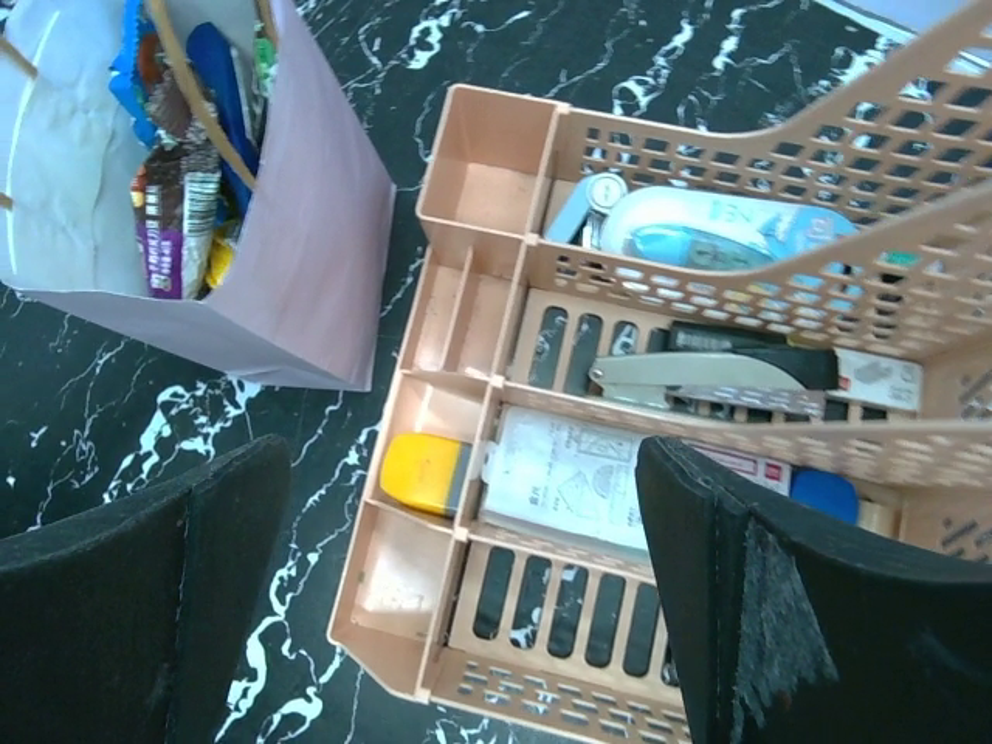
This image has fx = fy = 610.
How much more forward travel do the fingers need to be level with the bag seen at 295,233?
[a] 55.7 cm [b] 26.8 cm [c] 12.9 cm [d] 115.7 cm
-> c
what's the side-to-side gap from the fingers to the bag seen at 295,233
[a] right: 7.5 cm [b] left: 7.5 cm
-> b
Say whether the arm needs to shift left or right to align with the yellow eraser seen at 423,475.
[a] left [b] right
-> a
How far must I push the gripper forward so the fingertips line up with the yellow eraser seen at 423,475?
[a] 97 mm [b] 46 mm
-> a
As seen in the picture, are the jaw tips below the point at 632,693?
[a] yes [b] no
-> b
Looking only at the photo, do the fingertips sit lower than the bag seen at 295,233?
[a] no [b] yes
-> b
